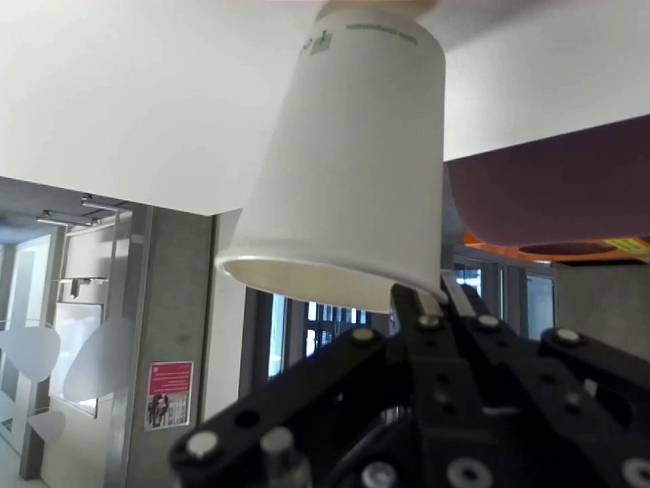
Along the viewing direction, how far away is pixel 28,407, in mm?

about 3900mm

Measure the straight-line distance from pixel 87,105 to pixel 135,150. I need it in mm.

about 73mm

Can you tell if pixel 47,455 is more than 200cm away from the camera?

yes

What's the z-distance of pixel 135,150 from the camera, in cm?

about 33.1cm

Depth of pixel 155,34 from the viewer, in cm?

about 18.7cm

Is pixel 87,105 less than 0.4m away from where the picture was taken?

yes

